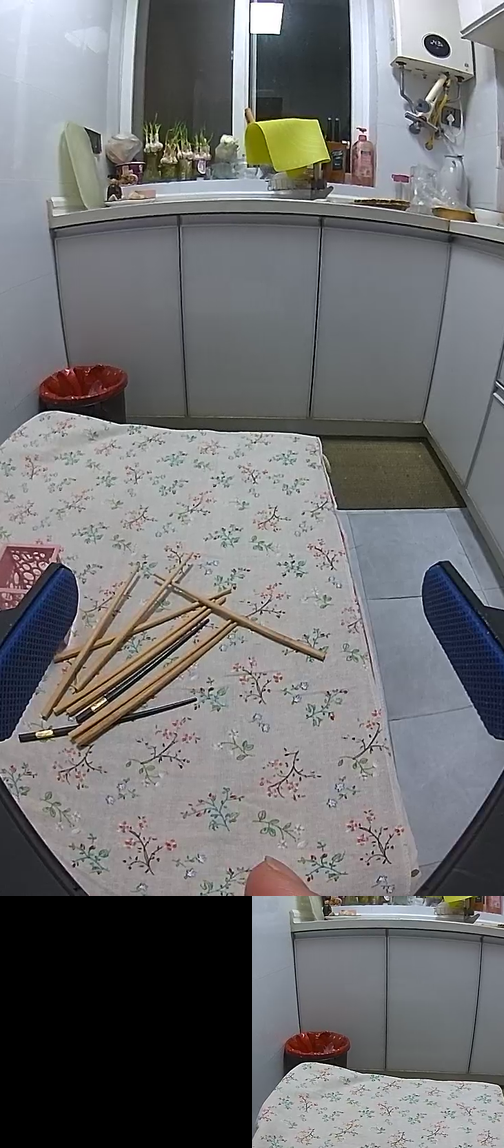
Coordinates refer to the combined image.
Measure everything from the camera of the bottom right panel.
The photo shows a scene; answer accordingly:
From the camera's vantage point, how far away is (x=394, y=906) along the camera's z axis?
169.3cm

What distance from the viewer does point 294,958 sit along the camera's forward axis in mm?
1250

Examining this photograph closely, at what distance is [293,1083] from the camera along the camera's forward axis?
747 millimetres

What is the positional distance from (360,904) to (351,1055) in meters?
0.936

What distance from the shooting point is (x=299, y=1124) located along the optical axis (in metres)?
0.627

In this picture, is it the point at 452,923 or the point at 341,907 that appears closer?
the point at 452,923

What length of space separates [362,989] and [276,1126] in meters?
0.790

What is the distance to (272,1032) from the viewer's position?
1.039 metres

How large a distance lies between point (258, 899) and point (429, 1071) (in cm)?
103.3

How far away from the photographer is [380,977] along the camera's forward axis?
125.9 cm

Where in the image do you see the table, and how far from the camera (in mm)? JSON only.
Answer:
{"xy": [319, 1098], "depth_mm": 728}

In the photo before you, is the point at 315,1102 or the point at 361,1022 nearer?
the point at 315,1102

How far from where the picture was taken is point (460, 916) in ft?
5.047

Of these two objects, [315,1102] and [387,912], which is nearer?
[315,1102]

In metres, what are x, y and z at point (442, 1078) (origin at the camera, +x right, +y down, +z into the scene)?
(0.310, 0.262, 1.377)

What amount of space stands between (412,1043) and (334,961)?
1.644 ft

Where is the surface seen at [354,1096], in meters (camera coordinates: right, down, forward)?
(-0.060, 0.191, 0.750)

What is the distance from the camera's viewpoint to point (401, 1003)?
1.288 metres
